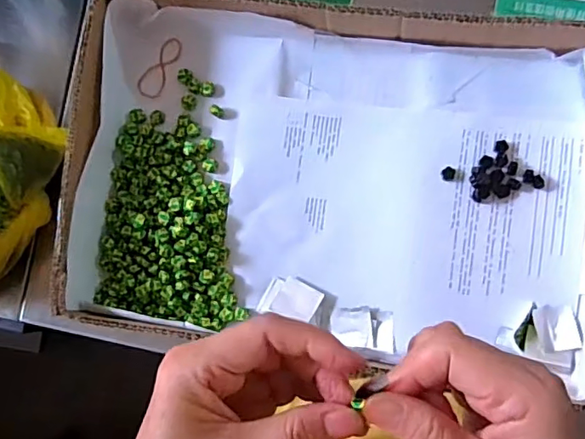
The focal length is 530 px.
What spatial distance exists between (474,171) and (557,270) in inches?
4.10

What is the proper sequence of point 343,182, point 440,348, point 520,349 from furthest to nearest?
point 343,182
point 520,349
point 440,348

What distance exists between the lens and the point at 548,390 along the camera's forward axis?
20.2cm

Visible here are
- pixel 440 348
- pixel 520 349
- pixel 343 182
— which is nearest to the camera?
pixel 440 348

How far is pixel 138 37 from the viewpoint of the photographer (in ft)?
1.605

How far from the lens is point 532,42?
1.396ft

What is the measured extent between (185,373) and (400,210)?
11.21 inches

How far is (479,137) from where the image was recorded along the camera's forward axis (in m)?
0.455

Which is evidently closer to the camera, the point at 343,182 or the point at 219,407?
the point at 219,407

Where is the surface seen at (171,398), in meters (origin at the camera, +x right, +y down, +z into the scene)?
(-0.051, 0.075, 0.216)

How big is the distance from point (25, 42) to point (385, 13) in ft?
1.368

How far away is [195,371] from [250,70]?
1.081ft

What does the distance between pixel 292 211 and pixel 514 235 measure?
0.186 m

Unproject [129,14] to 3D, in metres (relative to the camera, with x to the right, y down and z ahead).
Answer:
(-0.144, -0.179, 0.485)

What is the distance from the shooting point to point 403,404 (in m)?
0.211

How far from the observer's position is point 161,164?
1.542 feet

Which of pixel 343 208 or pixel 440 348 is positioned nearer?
pixel 440 348

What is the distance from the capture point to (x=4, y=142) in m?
0.436

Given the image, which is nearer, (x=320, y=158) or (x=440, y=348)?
(x=440, y=348)

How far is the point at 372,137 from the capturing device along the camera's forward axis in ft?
1.542

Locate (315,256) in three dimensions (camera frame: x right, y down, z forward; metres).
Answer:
(0.019, 0.033, 0.459)

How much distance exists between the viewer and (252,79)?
482 mm

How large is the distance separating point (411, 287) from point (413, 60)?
0.194 meters
